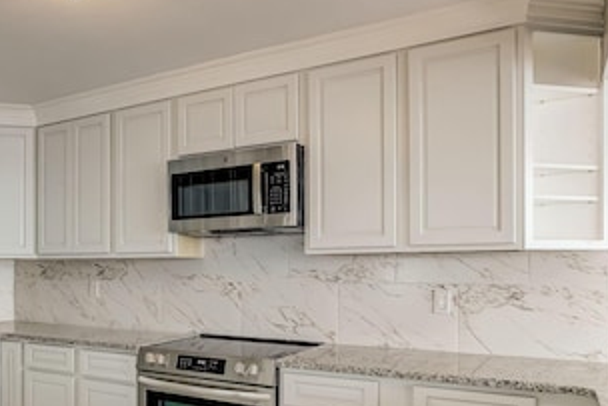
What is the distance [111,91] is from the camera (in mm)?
3554

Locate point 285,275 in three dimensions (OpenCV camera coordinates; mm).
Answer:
(-120, 404, 3322)

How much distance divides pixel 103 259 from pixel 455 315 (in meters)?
2.09

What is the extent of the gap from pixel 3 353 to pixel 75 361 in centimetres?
62

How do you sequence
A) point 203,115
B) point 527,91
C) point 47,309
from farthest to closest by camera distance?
point 47,309 > point 203,115 > point 527,91

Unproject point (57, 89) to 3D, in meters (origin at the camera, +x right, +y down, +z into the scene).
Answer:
(-1.53, -0.71, 3.53)

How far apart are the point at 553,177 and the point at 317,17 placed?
3.98 ft

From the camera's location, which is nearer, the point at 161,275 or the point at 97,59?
the point at 97,59

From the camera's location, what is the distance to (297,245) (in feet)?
10.9

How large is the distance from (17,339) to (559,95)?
3.11 meters

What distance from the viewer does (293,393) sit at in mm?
2646

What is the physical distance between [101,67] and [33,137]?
99cm

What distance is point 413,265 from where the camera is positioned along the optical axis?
10.1 feet

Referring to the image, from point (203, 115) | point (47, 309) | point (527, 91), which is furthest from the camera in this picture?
point (47, 309)

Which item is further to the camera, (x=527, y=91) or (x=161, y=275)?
(x=161, y=275)

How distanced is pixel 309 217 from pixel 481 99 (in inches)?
35.0

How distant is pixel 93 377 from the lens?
3.15 m

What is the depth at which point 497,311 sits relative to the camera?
9.61 ft

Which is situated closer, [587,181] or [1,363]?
[587,181]

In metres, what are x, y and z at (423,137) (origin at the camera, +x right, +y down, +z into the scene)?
(0.49, -0.28, 2.84)

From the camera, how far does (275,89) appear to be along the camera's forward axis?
3157 mm

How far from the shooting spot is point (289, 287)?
3.30 m

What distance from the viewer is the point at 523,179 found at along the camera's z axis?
266 centimetres
